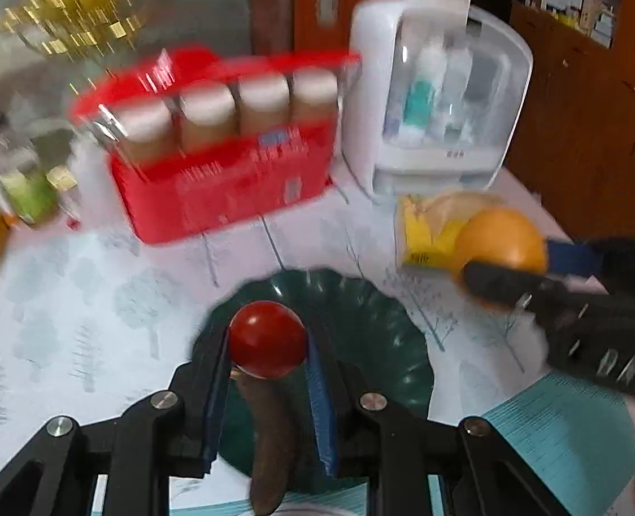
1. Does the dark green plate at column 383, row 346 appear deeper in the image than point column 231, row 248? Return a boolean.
False
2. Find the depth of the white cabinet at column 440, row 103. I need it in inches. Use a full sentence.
The camera is separated from the white cabinet at column 440, row 103 by 18.0 in.
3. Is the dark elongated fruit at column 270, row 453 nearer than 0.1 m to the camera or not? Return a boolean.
False
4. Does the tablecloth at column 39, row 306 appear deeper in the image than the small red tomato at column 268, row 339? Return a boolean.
True
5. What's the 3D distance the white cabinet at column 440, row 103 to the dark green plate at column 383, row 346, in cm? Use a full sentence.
In the real scene, the white cabinet at column 440, row 103 and the dark green plate at column 383, row 346 are separated by 35.1 cm, point to point.
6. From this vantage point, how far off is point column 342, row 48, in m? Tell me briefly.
Point column 342, row 48 sits 0.511 m from the camera.
